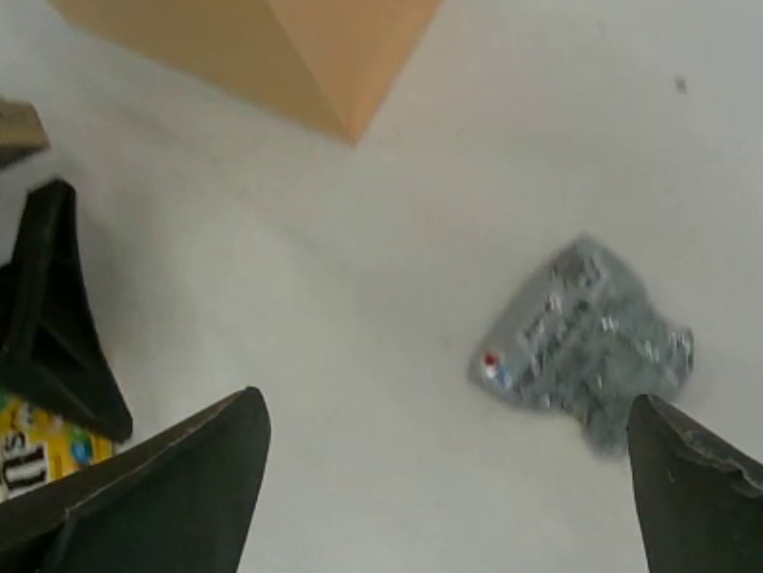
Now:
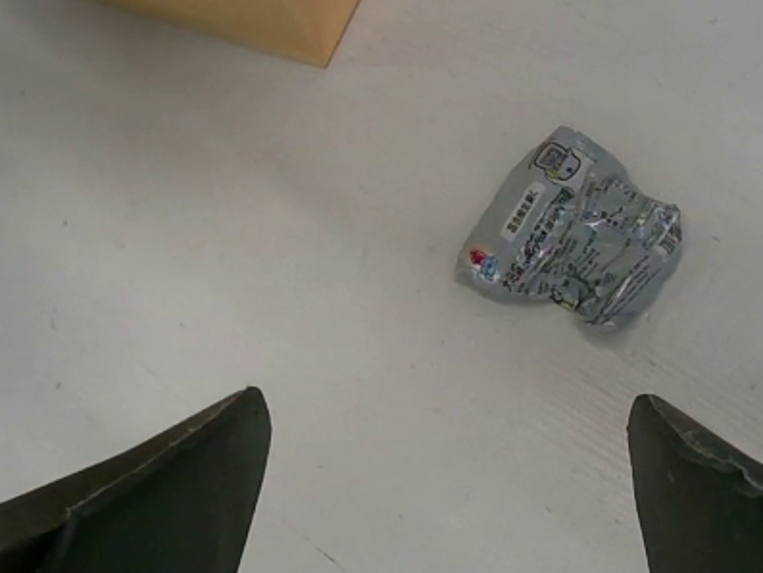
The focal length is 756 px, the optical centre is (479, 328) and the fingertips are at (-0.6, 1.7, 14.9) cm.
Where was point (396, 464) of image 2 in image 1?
[396, 558]
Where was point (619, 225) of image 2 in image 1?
[633, 345]
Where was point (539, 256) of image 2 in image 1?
[552, 366]
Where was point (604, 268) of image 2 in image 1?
[615, 386]
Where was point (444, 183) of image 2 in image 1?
[463, 278]
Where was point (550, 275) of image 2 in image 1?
[561, 386]
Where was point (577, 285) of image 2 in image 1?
[587, 400]
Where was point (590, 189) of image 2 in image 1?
[608, 303]
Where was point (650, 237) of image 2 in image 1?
[663, 361]
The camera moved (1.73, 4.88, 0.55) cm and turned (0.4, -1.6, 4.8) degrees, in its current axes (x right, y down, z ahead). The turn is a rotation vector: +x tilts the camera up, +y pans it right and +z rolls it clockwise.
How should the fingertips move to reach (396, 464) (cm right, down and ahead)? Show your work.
Same point in image 1: (396, 558)
Lens distortion: small
With the camera's turn undone = (396, 558) rotated by (-0.4, 1.6, -4.8) degrees = (437, 568)
Parallax in y = 568 - 464 = 104 px
Pixels from centre = 568 - 328 = 240 px
Depth = (focal length * move down - pixels from centre * move ahead) / parallax = (756 * 4.88 - 240 * 0.55) / 104 = (3689.28 - 132) / 104 = 3557.28 / 104 = 34.2 cm
Right of the camera = (x - centre x) * depth / focal length = (396 - 479) * 34.2 / 756 = -3.8 cm
Down from the camera = (y - centre y) * depth / focal length = (464 - 328) * 34.2 / 756 = 6.2 cm
Offset = (right, down, depth) - fingertips = (-3.8, 6.2, 34.2) - (-0.6, 1.7, 14.9) = (-3.2, 4.5, 19.3) cm
Between the fingers? no
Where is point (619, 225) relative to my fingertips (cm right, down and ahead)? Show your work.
Same point in image 1: (633, 345)
Lens distortion: small
With the camera's turn undone = (633, 345) rotated by (-0.4, 1.6, -4.8) degrees = (656, 336)
Parallax in y = 336 - 225 = 111 px
Pixels from centre = 336 - 328 = 8 px
Depth = (focal length * move down - pixels from centre * move ahead) / parallax = (756 * 4.88 - 8 * 0.55) / 111 = (3689.28 - 4.4) / 111 = 3684.88 / 111 = 33.2 cm
Right of the camera = (x - centre x) * depth / focal length = (619 - 479) * 33.2 / 756 = 6.1 cm
Down from the camera = (y - centre y) * depth / focal length = (225 - 328) * 33.2 / 756 = -4.5 cm
Offset = (right, down, depth) - fingertips = (6.1, -4.5, 33.2) - (-0.6, 1.7, 14.9) = (6.7, -6.2, 18.3) cm
Between the fingers? no
